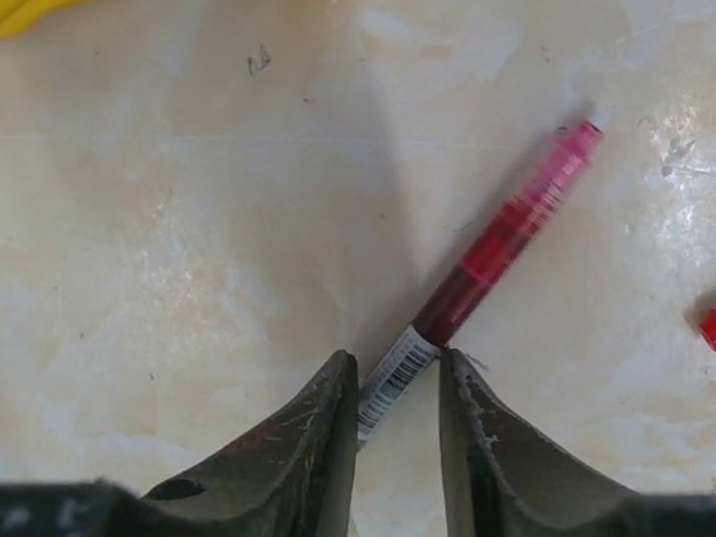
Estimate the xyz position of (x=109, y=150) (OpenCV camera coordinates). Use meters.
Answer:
(-0.055, -0.026, 0.150)

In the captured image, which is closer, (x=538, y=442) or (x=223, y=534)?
(x=223, y=534)

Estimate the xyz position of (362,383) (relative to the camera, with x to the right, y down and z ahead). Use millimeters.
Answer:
(1, 28, 156)

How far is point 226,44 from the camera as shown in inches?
5.49

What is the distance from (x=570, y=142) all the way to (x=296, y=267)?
6.7cm

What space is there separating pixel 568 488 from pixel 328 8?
10.5 cm

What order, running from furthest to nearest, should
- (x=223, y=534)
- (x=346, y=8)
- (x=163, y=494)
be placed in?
1. (x=346, y=8)
2. (x=163, y=494)
3. (x=223, y=534)

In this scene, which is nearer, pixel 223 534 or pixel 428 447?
pixel 223 534

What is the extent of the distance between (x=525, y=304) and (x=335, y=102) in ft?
0.203

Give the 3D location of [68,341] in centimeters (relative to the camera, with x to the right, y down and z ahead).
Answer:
(-7.1, 1.8, 16.5)

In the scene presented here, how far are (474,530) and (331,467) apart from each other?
2.5cm

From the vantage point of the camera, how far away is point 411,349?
0.149 metres

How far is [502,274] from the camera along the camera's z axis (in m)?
0.143

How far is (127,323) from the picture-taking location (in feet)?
0.528

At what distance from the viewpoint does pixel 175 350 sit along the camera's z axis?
16.1 cm

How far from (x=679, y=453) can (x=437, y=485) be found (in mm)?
60

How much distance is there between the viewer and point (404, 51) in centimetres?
13.5

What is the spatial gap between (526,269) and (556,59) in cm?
4.6

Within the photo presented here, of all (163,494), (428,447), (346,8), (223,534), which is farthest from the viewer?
(428,447)

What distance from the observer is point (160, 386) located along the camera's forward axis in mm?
165

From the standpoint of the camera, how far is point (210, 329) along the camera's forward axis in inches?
6.24

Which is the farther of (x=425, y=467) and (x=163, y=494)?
(x=425, y=467)

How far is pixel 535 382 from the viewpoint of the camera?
151 mm
